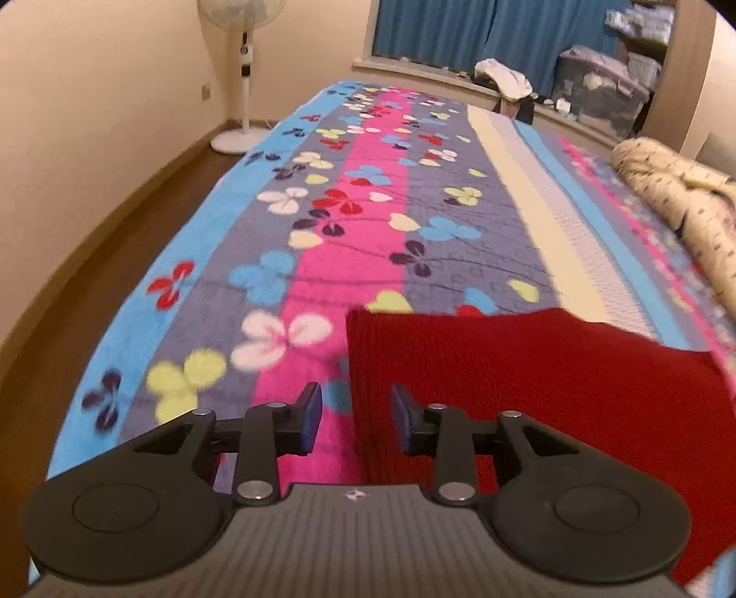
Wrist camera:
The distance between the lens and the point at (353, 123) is 0.737 metres.
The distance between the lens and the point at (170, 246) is 0.355 metres.
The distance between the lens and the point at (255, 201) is 0.424 metres.
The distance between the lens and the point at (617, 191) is 0.911 metres.
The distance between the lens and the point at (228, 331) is 0.273 metres.
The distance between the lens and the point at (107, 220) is 1.046 metres.
